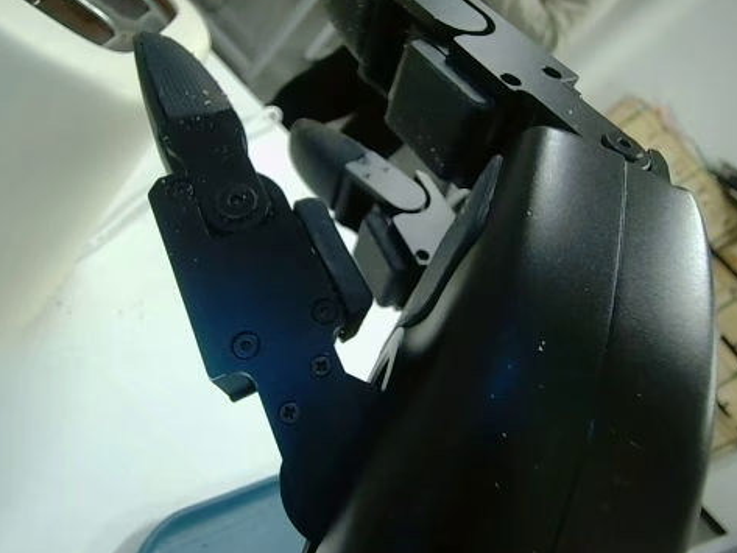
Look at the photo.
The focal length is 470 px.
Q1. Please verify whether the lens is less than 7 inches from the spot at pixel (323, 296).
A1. yes

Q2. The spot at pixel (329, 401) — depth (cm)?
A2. ~7.2 centimetres

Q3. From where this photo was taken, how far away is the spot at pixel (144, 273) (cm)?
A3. ~31.6 centimetres

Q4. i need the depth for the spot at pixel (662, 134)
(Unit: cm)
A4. ~240.7 centimetres

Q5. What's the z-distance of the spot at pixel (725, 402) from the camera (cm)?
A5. ~261.5 centimetres

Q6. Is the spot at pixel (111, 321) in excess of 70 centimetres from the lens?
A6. no

